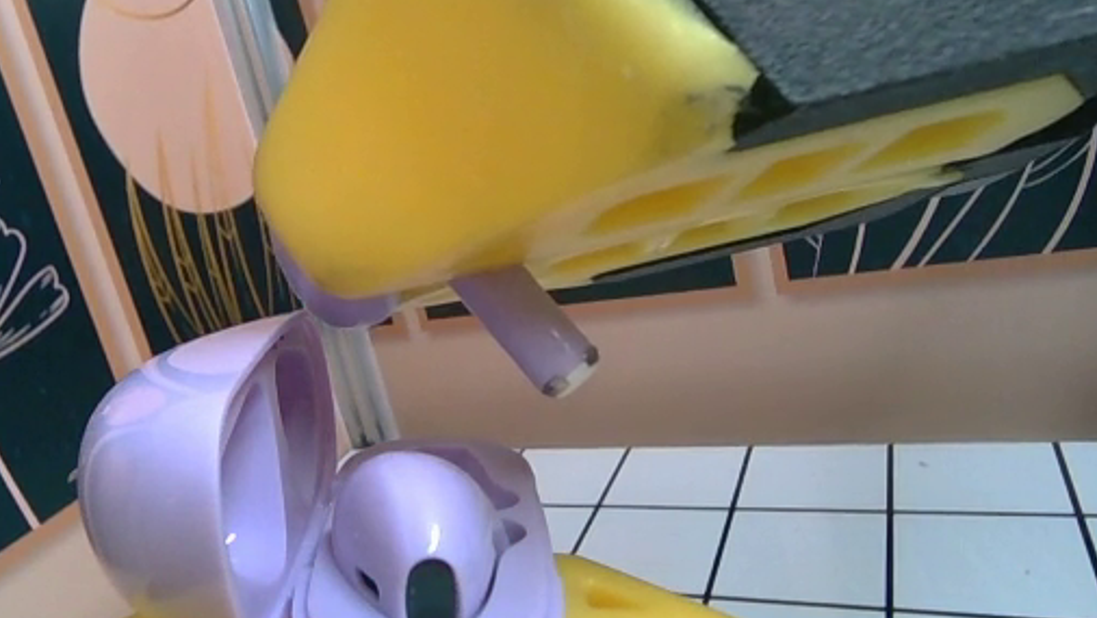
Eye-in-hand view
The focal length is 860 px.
How wide must the gripper open to fit around the lilac earbud near (419, 536)?
0.014 meters
